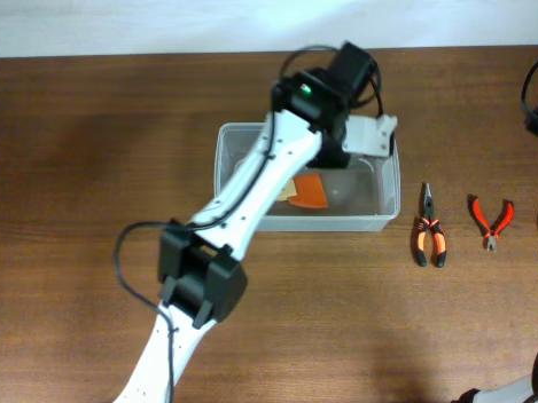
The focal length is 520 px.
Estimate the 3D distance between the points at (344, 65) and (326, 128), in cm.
10.4
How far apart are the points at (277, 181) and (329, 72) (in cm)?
17.7
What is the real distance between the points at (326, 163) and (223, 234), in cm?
27.7
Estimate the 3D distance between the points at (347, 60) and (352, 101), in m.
0.056
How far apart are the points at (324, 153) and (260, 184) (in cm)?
23.4
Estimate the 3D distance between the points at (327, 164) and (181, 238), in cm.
30.2
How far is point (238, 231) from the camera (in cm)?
54.6
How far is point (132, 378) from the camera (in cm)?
65.0
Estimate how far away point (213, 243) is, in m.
0.542
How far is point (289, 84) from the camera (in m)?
0.600
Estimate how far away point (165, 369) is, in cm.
62.9
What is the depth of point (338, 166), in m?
0.768
